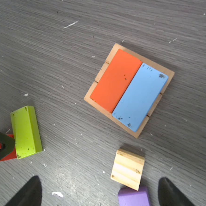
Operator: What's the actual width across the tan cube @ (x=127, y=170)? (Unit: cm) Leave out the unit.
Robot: 3.0
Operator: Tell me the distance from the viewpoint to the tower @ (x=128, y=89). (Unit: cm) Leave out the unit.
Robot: 15.9
